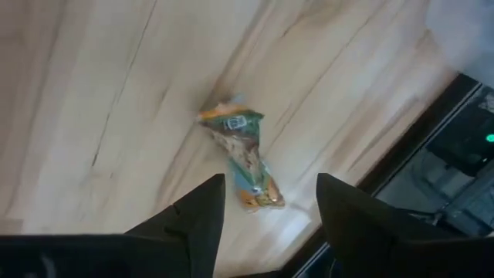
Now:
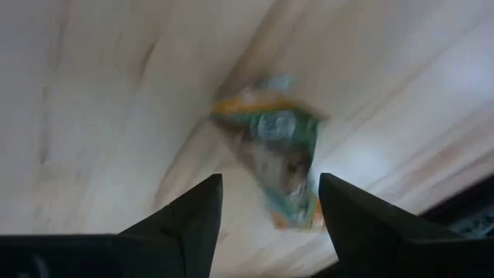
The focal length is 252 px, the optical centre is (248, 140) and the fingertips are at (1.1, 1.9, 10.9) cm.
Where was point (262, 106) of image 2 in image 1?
[228, 113]
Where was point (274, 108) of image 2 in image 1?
[235, 114]
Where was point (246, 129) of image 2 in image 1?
[221, 128]
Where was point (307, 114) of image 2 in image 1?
[253, 115]
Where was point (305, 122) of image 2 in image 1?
[251, 119]
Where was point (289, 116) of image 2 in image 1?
[244, 117]
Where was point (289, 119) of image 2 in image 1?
[243, 117]
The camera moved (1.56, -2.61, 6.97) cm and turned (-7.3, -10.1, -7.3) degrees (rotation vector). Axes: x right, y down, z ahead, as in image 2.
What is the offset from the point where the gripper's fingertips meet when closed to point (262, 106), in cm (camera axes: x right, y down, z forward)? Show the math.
Same point in image 1: (228, 113)
Lens distortion: small
Corrected for the turn = (228, 113) rotated by (7.3, 10.1, 7.3) degrees = (278, 80)
Parallax in y = 80 - 106 = -26 px
Pixels from centre = 80 - 140 = -60 px
Depth = (focal length · move down - pixels from centre · move ahead) / parallax = (252 · (-2.61) - (-60) · 6.97) / (-26) = (-657.72 - (-418.2)) / (-26) = -239.52 / (-26) = 9.2 cm
Right of the camera = (x - centre x) · depth / focal length = (262 - 248) · 9.2 / 252 = 0.5 cm
Down from the camera = (y - centre y) · depth / focal length = (106 - 140) · 9.2 / 252 = -1.2 cm
From the fingertips = (right, down, depth) - fingertips = (0.5, -1.2, 9.2) - (1.1, 1.9, 10.9) = (-0.6, -3.1, -1.7) cm
Is that point where the fingertips would close? no
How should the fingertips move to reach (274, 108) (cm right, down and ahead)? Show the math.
Same point in image 1: (235, 114)
Lens distortion: small
Corrected for the turn = (235, 114) rotated by (7.3, 10.1, 7.3) degrees = (285, 82)
Parallax in y = 82 - 108 = -26 px
Pixels from centre = 82 - 140 = -58 px
Depth = (focal length · move down - pixels from centre · move ahead) / parallax = (252 · (-2.61) - (-58) · 6.97) / (-26) = (-657.72 - (-404.26)) / (-26) = -253.46 / (-26) = 9.7 cm
Right of the camera = (x - centre x) · depth / focal length = (274 - 248) · 9.7 / 252 = 1.0 cm
Down from the camera = (y - centre y) · depth / focal length = (108 - 140) · 9.7 / 252 = -1.2 cm
From the fingertips = (right, down, depth) - fingertips = (1.0, -1.2, 9.7) - (1.1, 1.9, 10.9) = (-0.1, -3.1, -1.2) cm
Is that point where the fingertips would close? no
